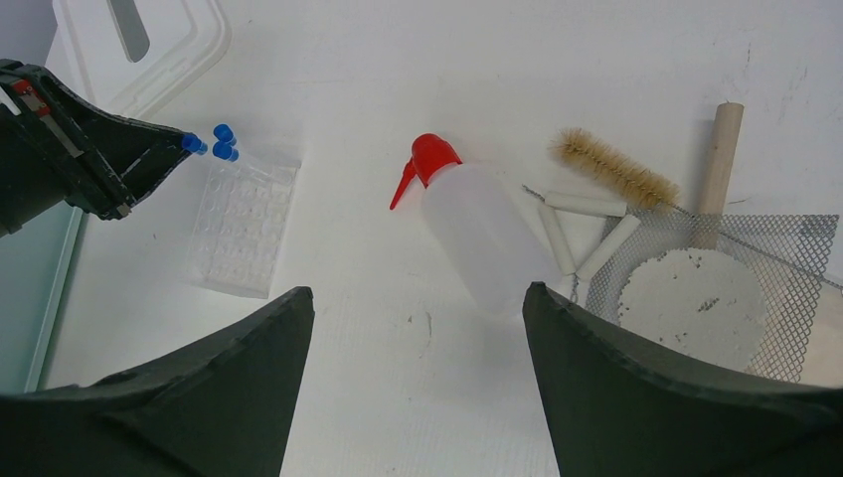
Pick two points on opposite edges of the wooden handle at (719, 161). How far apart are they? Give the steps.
True size ≈ 7.2 cm
Opposite edges: (708, 213), (732, 102)
Size in the image = √((732 − 708)² + (213 − 102)²) = 114 px
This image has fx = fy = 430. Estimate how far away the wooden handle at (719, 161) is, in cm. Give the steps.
Distance from the camera = focal length × true size / size in the image = 430 × 7.2 / 114 = 27.2 cm
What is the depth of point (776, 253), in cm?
22.9
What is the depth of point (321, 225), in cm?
38.7
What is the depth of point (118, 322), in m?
0.445
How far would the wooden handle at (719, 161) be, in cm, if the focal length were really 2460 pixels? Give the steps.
Distance from the camera = focal length × true size / size in the image = 2460 × 7.2 / 114 = 155.4 cm
